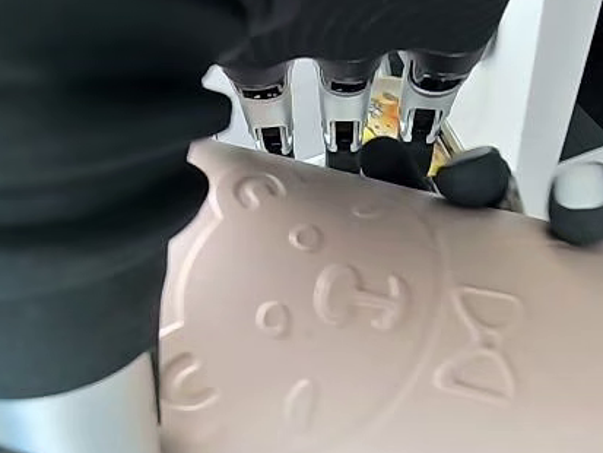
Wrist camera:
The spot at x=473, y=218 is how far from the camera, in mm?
Roughly 125 mm from the viewpoint.

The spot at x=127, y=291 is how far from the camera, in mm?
Roughly 63 mm from the viewpoint.

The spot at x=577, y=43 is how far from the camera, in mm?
Roughly 326 mm from the viewpoint.

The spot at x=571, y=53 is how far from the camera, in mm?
Roughly 333 mm from the viewpoint.

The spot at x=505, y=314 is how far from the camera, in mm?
Roughly 111 mm from the viewpoint.

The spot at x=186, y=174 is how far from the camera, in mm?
Roughly 66 mm from the viewpoint.

